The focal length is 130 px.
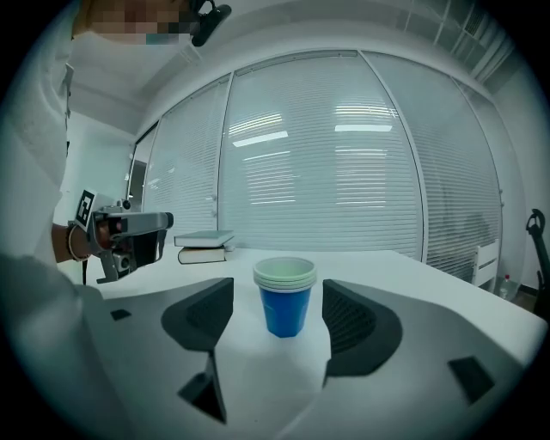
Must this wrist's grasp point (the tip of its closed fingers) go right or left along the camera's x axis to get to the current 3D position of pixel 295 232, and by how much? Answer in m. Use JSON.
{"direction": "right", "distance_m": 0.104}

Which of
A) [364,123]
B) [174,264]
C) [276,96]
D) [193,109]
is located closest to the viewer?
[174,264]

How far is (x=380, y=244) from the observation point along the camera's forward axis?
0.480m

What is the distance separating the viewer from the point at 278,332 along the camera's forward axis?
12.8cm

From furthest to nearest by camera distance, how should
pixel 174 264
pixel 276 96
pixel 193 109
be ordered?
pixel 193 109 → pixel 276 96 → pixel 174 264

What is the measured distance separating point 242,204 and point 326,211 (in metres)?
0.423

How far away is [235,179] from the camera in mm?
702

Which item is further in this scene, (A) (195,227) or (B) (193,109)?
(B) (193,109)

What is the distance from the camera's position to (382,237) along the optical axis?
0.477 meters

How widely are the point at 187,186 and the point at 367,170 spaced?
108.9 cm

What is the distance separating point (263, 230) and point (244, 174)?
323 mm

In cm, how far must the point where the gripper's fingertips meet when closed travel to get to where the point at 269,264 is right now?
5.9

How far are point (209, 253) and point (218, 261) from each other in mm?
45

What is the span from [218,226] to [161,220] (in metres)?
0.590

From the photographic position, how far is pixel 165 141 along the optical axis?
37.79 inches

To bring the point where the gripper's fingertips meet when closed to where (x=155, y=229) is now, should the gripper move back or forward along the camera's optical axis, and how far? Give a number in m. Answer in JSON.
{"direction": "forward", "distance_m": 0.044}

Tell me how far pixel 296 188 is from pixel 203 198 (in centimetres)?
58.3

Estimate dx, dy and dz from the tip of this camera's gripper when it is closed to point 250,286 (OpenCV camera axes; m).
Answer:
(-0.046, 0.105, 0.159)

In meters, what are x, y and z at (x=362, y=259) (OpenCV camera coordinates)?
(0.315, 0.156, 0.402)

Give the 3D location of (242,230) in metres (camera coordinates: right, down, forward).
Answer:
(-0.169, 0.081, 0.678)

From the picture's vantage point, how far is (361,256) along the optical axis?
0.432 metres

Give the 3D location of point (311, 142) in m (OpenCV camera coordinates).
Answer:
(0.186, -0.370, 0.590)

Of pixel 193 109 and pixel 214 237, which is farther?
pixel 193 109

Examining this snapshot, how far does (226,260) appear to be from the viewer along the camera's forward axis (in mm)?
436

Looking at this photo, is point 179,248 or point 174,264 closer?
point 174,264

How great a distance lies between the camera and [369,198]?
0.503m

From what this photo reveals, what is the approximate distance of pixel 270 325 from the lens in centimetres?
13.4
